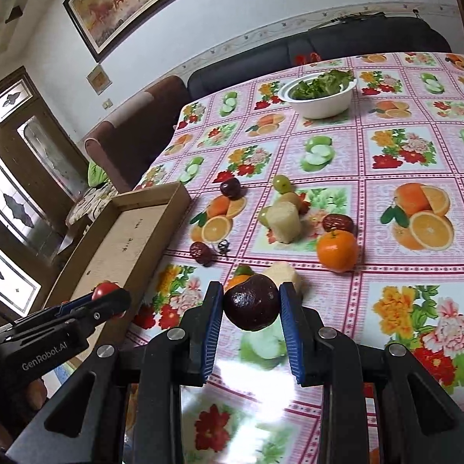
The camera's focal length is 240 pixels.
Can you estimate how wide the dark purple plum near (252, 307) actually is, in centimeters? Tell me briefly. Answer: Around 2.9cm, I'd say.
Please report the distance between the lens and the dark purple plum near (252, 307). (Unit: centimeters) Tell me briefly. Answer: Depth: 11.0cm.
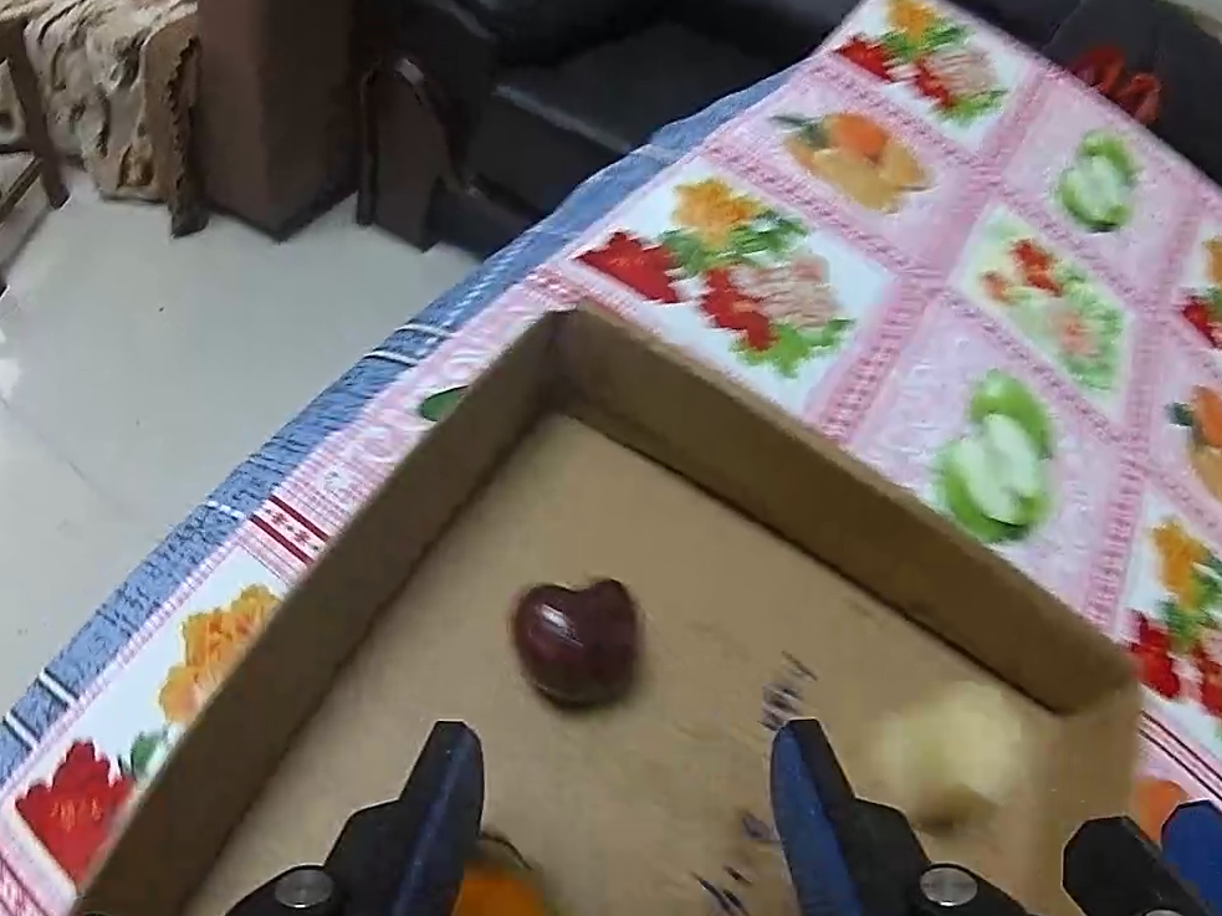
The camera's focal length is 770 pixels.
Can you estimate how wide the dark red fruit near (577, 641) actually is, in centimeters? Tell me briefly. Answer: Around 2.9cm, I'd say.
Please report the distance between the lens and the dark red fruit near (577, 641). (Unit: centimeters) Tell me briefly. Answer: Depth: 16.5cm.
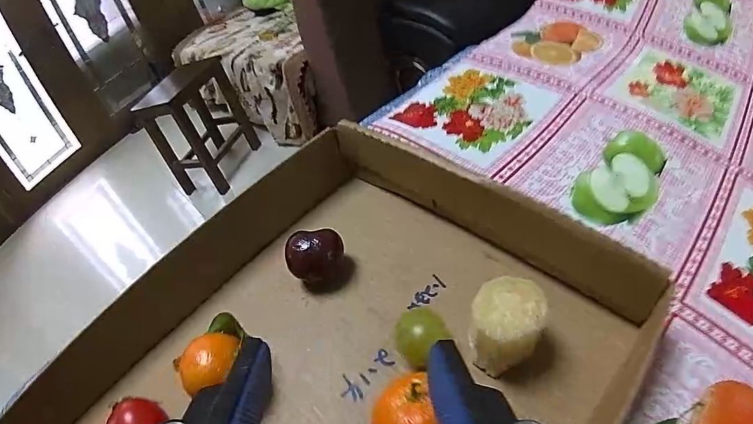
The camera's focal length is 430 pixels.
Can you estimate how wide the dark cherry near (314, 252) actually is, in centimeters? Tell me briefly. Answer: Around 3.0cm, I'd say.
Please report the distance between the lens and the dark cherry near (314, 252). (Unit: centimeters) Tell me briefly. Answer: Depth: 20.9cm.
